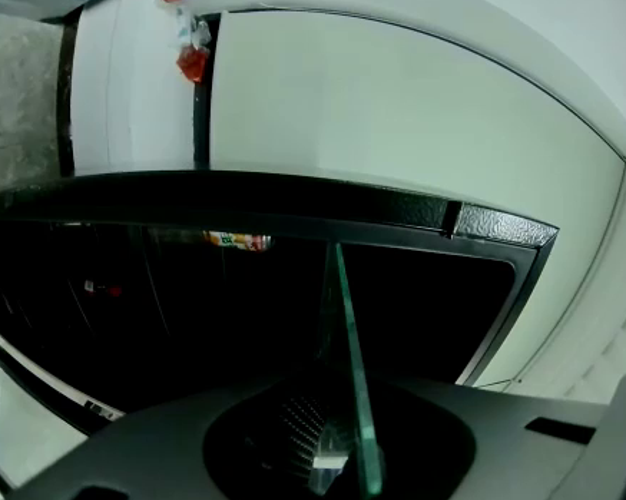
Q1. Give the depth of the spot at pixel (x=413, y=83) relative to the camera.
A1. Roughly 49.8 centimeters

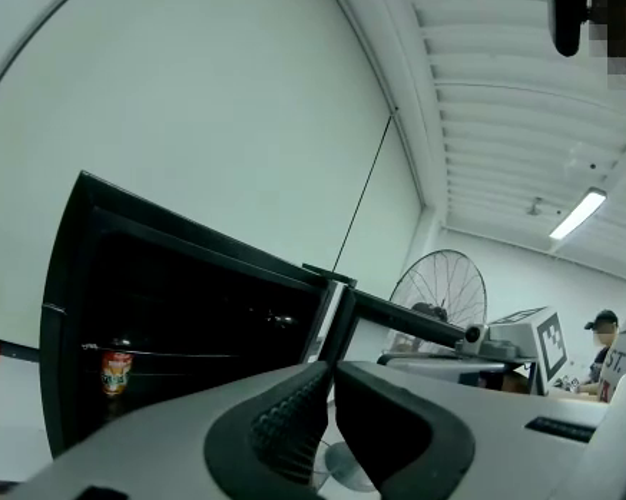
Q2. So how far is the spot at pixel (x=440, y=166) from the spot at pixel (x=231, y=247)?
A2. Roughly 261.9 centimeters

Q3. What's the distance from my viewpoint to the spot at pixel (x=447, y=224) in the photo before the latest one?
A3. Roughly 11.3 centimeters

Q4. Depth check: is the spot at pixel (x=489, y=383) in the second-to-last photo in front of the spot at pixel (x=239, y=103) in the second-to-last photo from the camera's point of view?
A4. Nope

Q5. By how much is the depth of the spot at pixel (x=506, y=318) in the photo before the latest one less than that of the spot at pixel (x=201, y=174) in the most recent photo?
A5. 52.5 centimeters

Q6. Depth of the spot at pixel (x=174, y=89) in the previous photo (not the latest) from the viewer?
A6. Roughly 52.1 centimeters

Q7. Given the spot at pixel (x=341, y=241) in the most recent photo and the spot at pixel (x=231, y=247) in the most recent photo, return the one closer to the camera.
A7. The spot at pixel (x=231, y=247) in the most recent photo

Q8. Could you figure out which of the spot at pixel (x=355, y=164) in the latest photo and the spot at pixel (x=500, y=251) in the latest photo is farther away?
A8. The spot at pixel (x=500, y=251) in the latest photo

